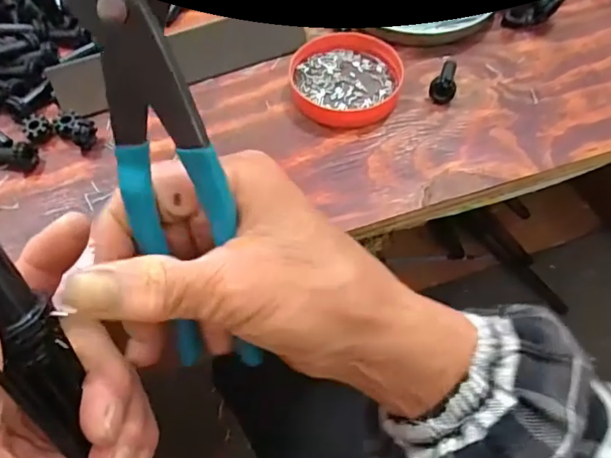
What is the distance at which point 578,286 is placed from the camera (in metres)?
1.229

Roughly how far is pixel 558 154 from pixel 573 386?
8.67 inches

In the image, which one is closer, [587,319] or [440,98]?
[440,98]

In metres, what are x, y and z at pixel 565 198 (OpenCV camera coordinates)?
(0.592, -0.069, 1.259)

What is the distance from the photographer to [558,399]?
7.79 inches

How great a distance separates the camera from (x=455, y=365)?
0.205 meters

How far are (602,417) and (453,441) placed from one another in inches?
2.31

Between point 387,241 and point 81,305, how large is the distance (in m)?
1.151

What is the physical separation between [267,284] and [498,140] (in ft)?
0.852

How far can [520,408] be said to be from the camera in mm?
201

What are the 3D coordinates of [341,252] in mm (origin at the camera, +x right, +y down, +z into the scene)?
(13, 9, 196)

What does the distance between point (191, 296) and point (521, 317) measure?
13.1cm

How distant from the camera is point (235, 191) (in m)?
0.201

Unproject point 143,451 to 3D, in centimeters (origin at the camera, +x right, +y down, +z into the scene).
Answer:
(-6.5, 8.9, 21.7)

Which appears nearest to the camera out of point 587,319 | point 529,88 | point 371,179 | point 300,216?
point 300,216

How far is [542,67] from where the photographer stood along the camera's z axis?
1.397 feet

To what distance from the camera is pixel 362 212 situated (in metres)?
0.346

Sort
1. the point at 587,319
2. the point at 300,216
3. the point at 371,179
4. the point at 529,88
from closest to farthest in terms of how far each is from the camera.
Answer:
the point at 300,216 → the point at 371,179 → the point at 529,88 → the point at 587,319

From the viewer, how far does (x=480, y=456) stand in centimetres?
19.9

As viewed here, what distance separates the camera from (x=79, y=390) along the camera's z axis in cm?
19.6

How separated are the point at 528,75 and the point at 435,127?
9.5 cm

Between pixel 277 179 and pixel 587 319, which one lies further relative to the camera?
pixel 587 319

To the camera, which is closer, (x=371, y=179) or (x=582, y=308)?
(x=371, y=179)
